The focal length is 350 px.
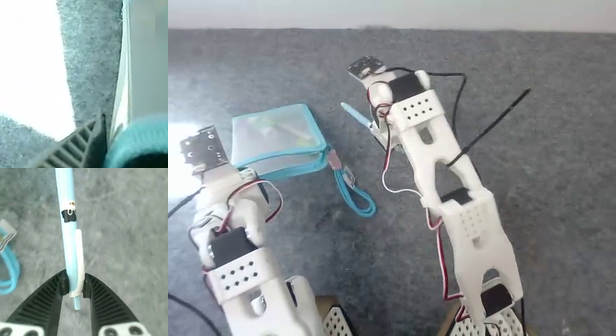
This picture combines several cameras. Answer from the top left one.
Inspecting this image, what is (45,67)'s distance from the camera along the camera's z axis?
262 millimetres

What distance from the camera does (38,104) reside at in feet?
0.826

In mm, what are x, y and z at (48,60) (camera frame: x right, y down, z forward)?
(-25, -17, 264)

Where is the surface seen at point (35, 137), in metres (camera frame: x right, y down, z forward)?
(-0.031, 0.035, 0.242)

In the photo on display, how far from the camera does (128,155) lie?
0.339 feet

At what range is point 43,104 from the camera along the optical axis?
251 millimetres

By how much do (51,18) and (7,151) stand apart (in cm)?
10.3

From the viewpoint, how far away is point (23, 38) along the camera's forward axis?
0.276 meters

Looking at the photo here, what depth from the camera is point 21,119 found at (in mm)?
250

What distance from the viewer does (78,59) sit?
260mm

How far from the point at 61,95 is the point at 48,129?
0.025 m

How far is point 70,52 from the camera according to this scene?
26.3 centimetres

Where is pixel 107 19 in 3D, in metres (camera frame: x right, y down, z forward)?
(0.017, -0.049, 0.269)

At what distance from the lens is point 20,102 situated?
0.255 metres
